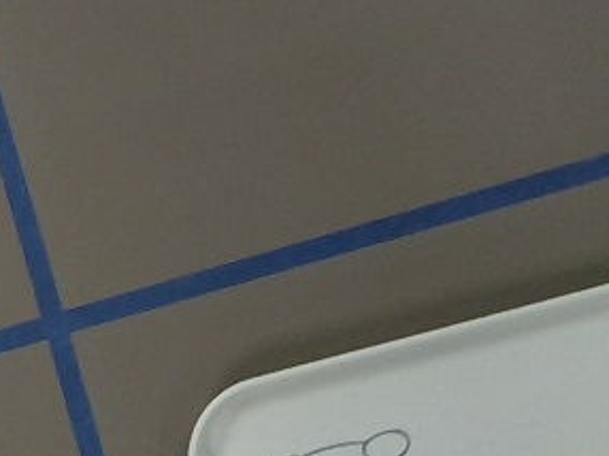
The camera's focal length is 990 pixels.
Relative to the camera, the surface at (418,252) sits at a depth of 16.5 inches.
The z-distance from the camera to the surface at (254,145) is 16.6 inches.
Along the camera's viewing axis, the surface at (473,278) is 16.5 inches out.
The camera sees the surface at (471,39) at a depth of 16.8 inches.
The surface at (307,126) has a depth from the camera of 16.6 inches.
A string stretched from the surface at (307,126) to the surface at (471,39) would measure 3.1 inches.
